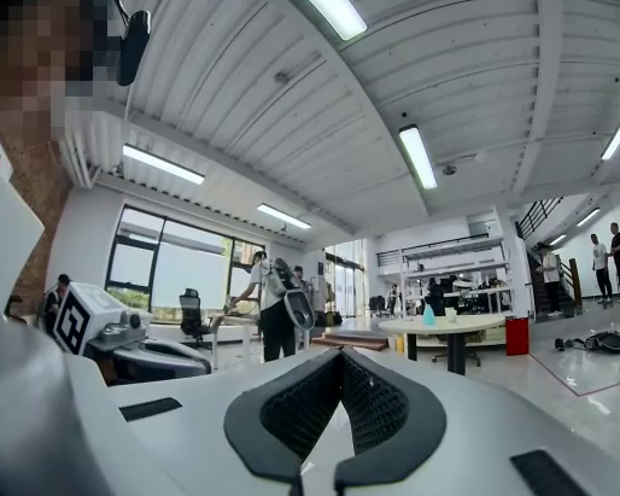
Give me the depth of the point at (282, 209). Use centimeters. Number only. 393.8
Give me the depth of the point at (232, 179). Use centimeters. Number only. 294.5
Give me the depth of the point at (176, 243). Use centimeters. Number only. 363.8
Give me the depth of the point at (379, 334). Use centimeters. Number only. 359.5
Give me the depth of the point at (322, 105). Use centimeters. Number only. 166.7
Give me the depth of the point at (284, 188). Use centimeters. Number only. 312.8
